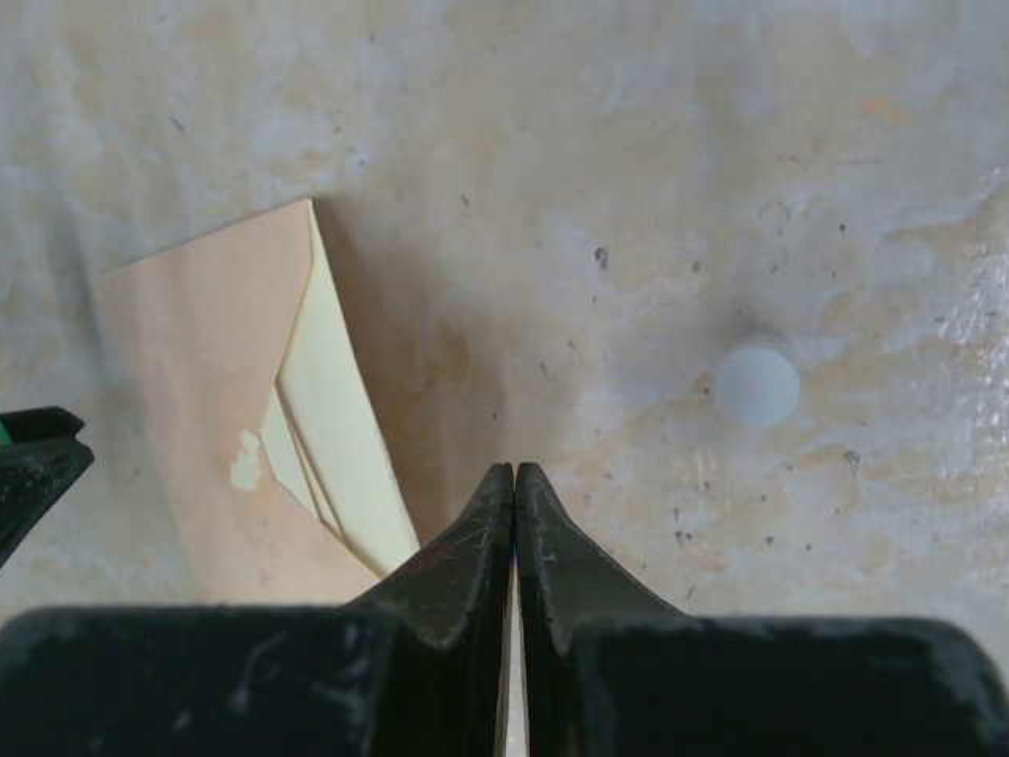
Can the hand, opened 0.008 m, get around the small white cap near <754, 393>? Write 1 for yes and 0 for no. 0
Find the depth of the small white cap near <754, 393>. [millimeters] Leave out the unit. 161
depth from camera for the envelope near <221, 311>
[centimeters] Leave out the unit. 24.3
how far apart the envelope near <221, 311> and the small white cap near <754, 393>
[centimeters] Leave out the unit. 18.6
